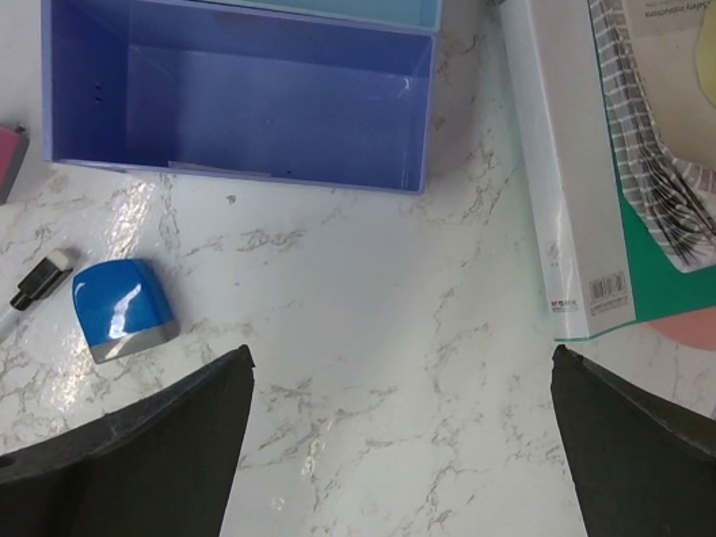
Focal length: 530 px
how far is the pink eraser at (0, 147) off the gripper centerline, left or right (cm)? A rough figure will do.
From here, 21 centimeters to the left.
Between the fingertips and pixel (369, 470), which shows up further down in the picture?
Pixel (369, 470) is further down in the picture.
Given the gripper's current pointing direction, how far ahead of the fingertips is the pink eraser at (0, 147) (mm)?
154 millimeters forward.
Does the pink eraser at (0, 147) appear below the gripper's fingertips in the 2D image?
No.
